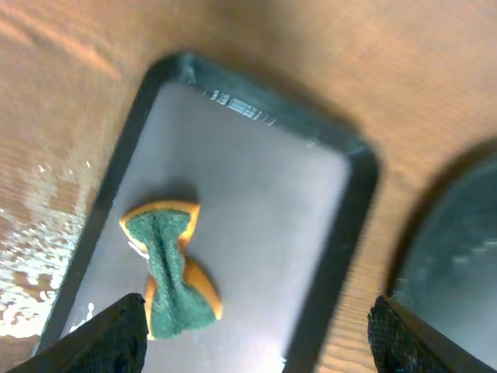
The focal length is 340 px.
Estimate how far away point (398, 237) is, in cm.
32.3
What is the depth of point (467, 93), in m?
0.343
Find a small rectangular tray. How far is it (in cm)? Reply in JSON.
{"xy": [224, 147], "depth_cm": 26.8}
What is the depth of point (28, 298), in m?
0.234
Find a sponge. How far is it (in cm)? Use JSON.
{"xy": [184, 307], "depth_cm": 23.6}
